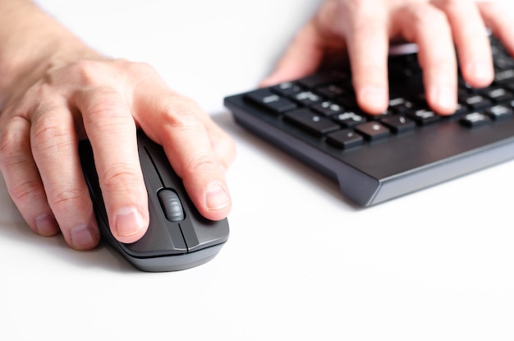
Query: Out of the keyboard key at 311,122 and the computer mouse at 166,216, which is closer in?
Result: The computer mouse.
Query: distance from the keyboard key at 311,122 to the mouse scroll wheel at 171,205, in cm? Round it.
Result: 12 centimetres.
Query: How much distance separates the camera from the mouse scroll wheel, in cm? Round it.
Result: 40 centimetres.
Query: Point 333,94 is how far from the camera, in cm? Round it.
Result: 54 centimetres.
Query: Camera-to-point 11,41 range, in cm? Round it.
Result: 56 centimetres.
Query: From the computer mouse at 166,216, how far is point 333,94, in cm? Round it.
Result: 18 centimetres.
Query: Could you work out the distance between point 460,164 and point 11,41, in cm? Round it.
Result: 28 centimetres.
